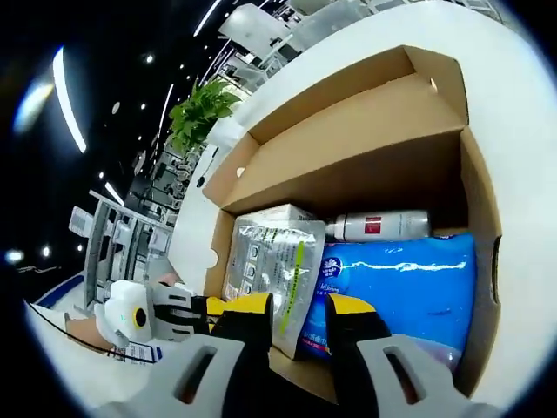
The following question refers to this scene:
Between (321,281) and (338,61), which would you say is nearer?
(321,281)

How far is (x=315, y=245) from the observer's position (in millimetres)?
142

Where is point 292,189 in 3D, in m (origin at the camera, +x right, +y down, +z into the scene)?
(0.000, -0.022, 0.170)

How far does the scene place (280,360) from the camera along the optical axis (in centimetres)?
11.1

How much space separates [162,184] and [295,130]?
238.39 inches

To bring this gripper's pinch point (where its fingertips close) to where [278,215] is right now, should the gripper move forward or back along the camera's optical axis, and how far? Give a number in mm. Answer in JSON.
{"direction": "forward", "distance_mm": 63}

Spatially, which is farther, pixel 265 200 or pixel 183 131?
pixel 183 131

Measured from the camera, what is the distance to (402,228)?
5.01 inches

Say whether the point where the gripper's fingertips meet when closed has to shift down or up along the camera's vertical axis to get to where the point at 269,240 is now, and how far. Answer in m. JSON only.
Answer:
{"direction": "up", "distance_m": 0.027}

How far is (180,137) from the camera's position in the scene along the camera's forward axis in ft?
1.974

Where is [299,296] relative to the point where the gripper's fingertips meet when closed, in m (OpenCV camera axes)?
(-0.006, 0.011, 0.008)

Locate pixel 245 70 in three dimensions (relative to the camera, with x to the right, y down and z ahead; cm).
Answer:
(-64.2, -193.8, 186.2)

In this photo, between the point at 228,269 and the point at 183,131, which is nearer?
the point at 228,269

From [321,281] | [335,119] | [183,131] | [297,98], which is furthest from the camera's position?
[183,131]

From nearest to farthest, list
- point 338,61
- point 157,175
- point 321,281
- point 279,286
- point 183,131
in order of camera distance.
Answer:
point 321,281, point 279,286, point 338,61, point 183,131, point 157,175

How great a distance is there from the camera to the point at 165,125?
419.2cm

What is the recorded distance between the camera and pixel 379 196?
0.146 meters

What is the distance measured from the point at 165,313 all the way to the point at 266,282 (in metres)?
0.149

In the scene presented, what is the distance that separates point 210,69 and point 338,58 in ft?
19.323

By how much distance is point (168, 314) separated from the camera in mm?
167

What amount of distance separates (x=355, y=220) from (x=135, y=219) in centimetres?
226.3

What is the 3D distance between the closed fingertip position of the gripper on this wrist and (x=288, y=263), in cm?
3.6

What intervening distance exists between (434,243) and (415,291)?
0.031m

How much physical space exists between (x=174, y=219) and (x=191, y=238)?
3.684 metres

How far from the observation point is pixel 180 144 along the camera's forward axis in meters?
0.636

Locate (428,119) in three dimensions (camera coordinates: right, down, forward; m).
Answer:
(0.085, -0.059, 0.081)

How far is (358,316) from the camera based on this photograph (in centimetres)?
7.7
